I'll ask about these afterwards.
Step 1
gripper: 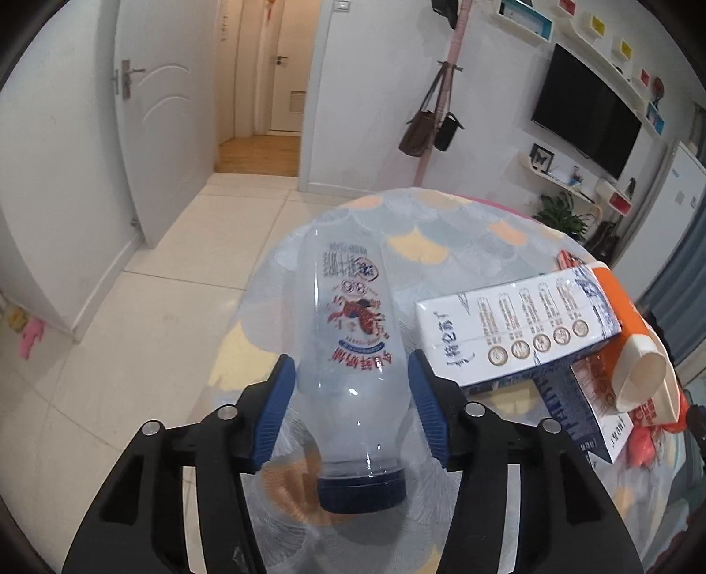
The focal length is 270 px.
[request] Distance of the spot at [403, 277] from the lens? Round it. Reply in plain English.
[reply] Looks like 0.2 m.
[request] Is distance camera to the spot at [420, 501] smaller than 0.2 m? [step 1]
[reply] Yep.
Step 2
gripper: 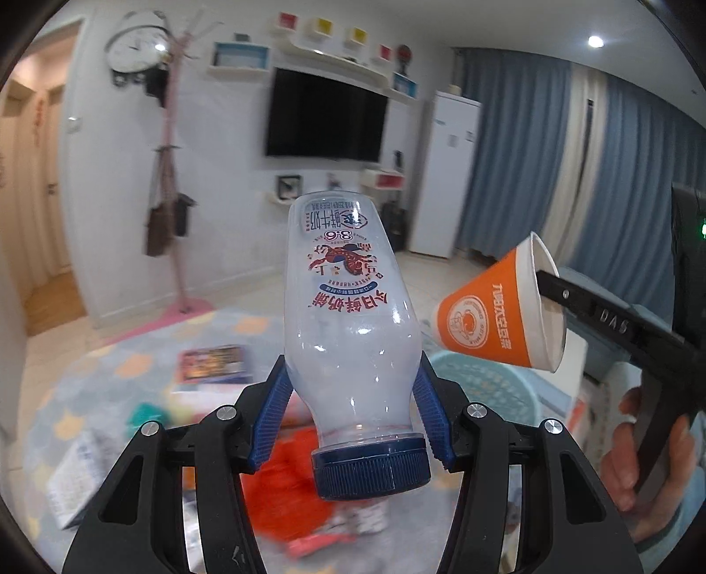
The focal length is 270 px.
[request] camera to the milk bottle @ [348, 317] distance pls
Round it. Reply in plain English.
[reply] Estimated at 0.1 m.
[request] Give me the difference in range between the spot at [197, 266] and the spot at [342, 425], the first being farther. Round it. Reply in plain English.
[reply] I'd say 1.5 m.
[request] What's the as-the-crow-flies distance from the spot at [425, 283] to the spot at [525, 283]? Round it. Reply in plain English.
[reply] approx 2.1 m
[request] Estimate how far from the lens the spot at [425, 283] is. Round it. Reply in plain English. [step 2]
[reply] That's 2.2 m.
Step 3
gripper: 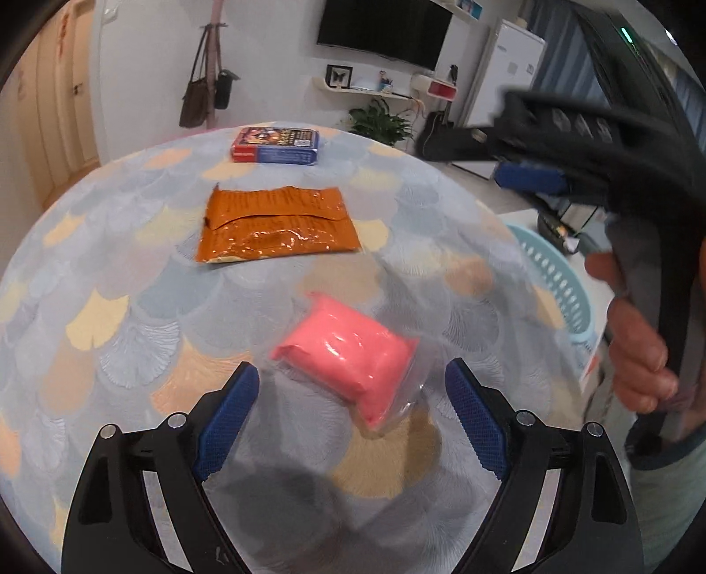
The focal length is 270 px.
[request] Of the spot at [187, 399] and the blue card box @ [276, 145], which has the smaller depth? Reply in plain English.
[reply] Looks like the spot at [187, 399].
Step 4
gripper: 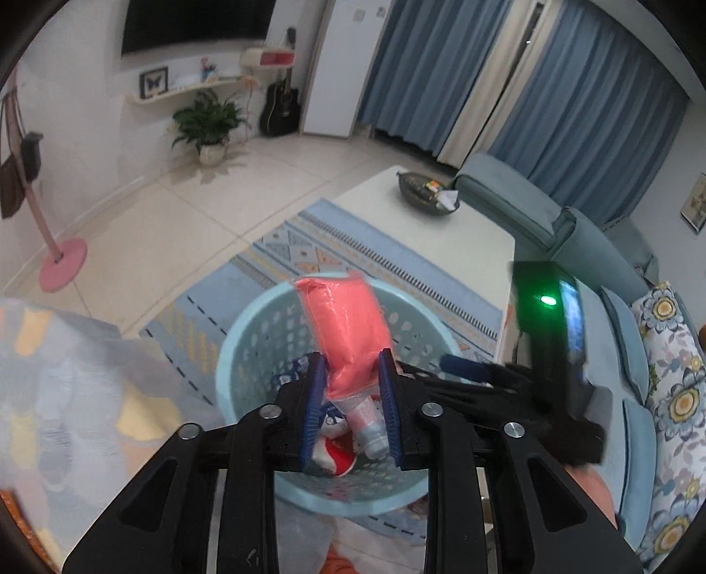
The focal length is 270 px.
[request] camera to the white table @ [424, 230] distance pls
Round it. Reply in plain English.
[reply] The depth is 0.9 m.
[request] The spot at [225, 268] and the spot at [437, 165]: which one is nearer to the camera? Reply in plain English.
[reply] The closer one is the spot at [225, 268].
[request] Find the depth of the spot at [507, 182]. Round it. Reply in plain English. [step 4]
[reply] It's 1.5 m away.
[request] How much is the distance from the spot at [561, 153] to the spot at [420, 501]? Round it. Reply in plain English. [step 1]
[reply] Just about 2.1 m.
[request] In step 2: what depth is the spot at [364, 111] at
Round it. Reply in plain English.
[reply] I'd say 1.8 m.
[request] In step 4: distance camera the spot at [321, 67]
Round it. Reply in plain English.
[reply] Approximately 1.6 m.
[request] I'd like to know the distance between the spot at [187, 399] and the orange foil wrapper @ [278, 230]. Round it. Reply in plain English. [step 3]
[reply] Close to 0.1 m.
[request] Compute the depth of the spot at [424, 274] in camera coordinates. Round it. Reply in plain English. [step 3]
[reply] It's about 0.2 m away.
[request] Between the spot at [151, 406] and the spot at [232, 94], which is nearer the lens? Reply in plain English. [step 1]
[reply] I'd say the spot at [151, 406].
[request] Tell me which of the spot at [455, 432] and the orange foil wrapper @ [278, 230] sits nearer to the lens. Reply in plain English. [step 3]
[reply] the spot at [455, 432]
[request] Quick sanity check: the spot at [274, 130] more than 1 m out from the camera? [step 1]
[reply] Yep.
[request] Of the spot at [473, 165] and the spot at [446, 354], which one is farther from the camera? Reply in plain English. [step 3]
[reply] The spot at [473, 165] is more distant.
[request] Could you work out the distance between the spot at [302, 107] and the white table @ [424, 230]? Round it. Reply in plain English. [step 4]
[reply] 1.9 m
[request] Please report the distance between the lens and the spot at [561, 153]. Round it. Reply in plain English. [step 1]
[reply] It's about 1.3 m away.
